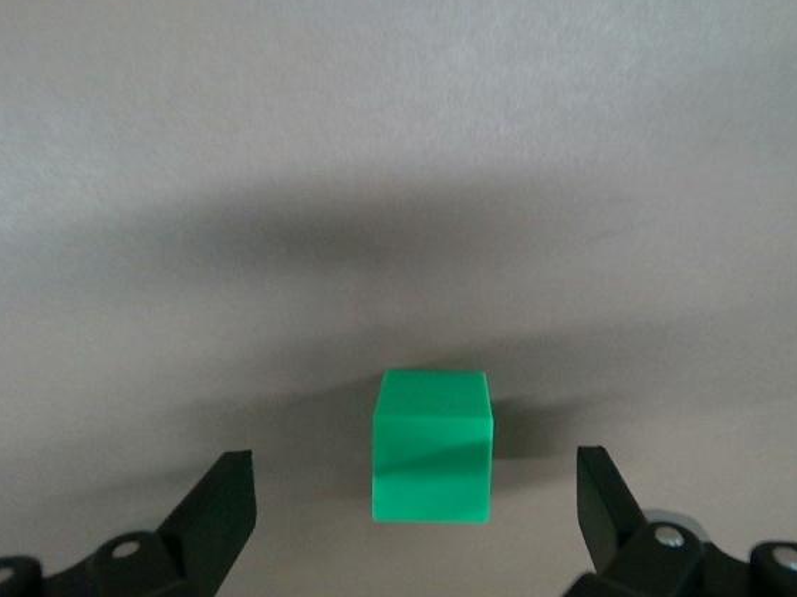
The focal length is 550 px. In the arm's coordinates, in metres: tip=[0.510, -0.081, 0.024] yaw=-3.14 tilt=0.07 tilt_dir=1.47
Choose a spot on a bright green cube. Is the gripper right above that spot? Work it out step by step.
Bright green cube: pixel (435, 415)
Where the gripper would land: (416, 458)
Offset right in the picture ≈ 0.006 m
Offset up in the picture ≈ 0.019 m
Picture right, in the arm's axes = (cos(yaw), sin(yaw)) = (cos(-3.14), sin(-3.14)) = (-1.000, -0.002)
Picture up, in the arm's axes = (-sin(yaw), cos(yaw)) = (0.002, -1.000)
Move = offset right × picture right + offset up × picture up = 0.006 × (-1.000, -0.002) + 0.019 × (0.002, -1.000) = (-0.006, -0.019) m
Target = tip + move = (0.510, -0.081) + (-0.006, -0.019) = (0.504, -0.100) m
Distance to move = √((-0.006)² + (-0.019)²) = 0.01992 m
Lined up (within 0.02 m)? 0.01992 < 0.02, so yes
